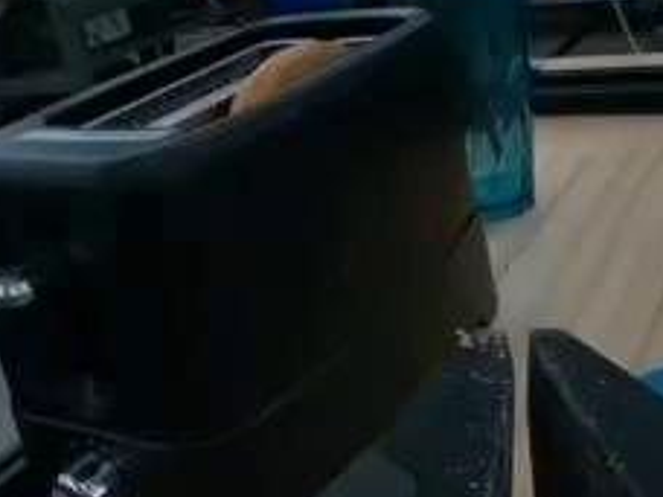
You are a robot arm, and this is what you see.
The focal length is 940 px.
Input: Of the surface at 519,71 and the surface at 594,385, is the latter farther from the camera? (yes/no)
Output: No
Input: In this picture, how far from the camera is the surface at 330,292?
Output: Roughly 37.3 centimetres
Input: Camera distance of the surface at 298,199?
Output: Roughly 35.5 centimetres
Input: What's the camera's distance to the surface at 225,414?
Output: Roughly 33.8 centimetres
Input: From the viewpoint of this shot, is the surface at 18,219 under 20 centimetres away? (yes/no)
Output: No
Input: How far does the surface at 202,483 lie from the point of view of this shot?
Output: Roughly 34.5 centimetres
